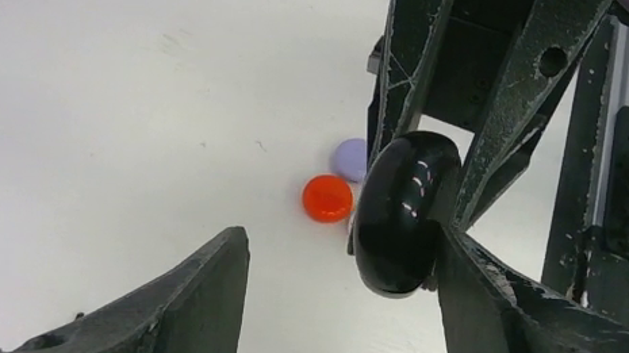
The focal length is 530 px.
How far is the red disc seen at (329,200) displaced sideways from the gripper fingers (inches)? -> Left by 0.5 inches
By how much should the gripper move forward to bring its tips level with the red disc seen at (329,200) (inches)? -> 8.6 inches
